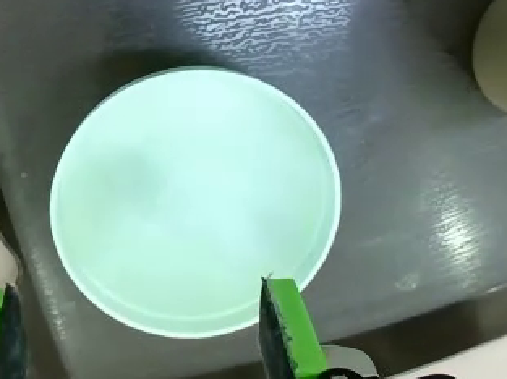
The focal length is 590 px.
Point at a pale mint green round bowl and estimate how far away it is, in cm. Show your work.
Position in the image: (198, 180)
Opposite edges: (77, 283), (311, 118)
Size in the image = sqrt((311 - 77)**2 + (283 - 118)**2) = 286 px
Actual size ~ 11.4 cm
Depth = focal length * actual size / size in the image = 590 * 11.4 / 286 = 23.5 cm
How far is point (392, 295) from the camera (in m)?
0.314
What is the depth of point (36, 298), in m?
0.292
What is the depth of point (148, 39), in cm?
25.8
